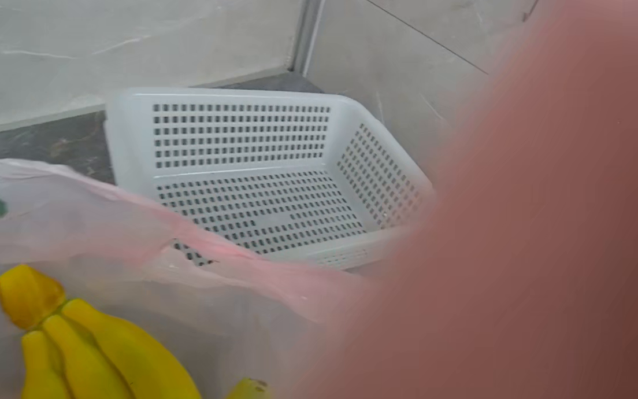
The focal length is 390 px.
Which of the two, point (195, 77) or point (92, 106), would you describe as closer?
point (92, 106)

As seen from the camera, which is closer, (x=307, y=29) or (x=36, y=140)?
(x=36, y=140)

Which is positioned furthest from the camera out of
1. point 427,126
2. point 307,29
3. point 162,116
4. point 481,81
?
point 307,29

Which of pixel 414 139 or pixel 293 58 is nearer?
pixel 414 139

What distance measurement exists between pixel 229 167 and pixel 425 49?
0.44 metres

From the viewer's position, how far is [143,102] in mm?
478

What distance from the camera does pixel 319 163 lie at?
646mm

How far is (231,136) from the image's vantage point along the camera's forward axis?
21.93 inches

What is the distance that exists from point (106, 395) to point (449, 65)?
2.333 feet

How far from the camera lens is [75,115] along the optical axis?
0.58 metres

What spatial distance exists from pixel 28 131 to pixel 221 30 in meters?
0.35

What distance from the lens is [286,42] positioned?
2.892ft

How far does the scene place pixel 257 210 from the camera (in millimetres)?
537

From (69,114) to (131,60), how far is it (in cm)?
12.2

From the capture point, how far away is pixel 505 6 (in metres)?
0.63

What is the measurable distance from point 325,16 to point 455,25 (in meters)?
0.30

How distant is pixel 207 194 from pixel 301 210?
5.12 inches

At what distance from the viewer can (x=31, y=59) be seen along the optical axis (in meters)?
0.53

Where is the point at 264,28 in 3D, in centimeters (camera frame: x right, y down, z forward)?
(-10.6, -32.1, 80.7)

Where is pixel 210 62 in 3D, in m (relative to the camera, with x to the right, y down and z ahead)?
(-0.200, -0.237, 0.750)

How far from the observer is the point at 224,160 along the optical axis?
1.866 feet

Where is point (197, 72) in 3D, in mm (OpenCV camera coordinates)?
(-220, -216, 739)

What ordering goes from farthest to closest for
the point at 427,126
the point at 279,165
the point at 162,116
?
the point at 427,126 → the point at 279,165 → the point at 162,116
